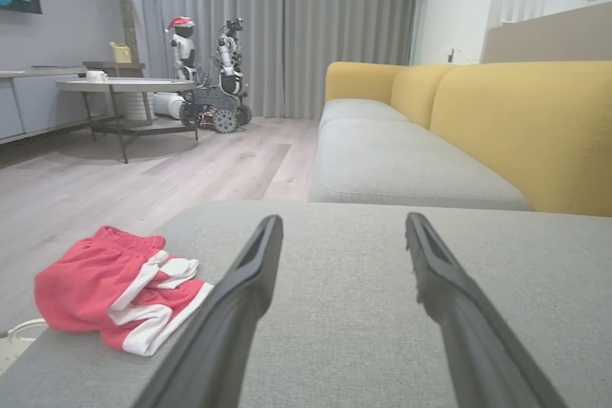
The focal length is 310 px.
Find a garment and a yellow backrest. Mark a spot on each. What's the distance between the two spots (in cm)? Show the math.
Garment: at (119, 290), depth: about 27.8 cm
Yellow backrest: at (582, 127), depth: about 70.6 cm
Gap in the image plane: about 79.6 cm
Depth gap = 70.6 - 27.8 = 42.8 cm
Straight-line distance = sqrt(gap in the image plane^2 + depth gap^2) = sqrt(79.6^2 + 42.8^2) = 90.4 cm
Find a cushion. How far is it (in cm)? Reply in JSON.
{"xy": [385, 162], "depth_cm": 88.9}
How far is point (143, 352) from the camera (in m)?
0.261
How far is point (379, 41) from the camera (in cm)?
353.6
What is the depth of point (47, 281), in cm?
28.2
